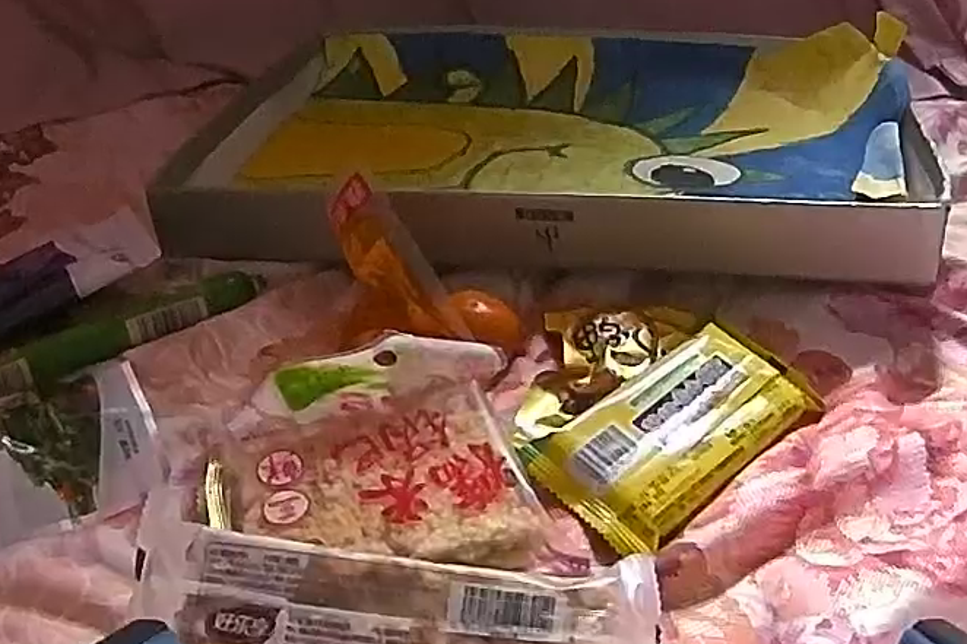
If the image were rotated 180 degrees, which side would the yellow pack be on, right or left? left
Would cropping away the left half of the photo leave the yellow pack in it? yes
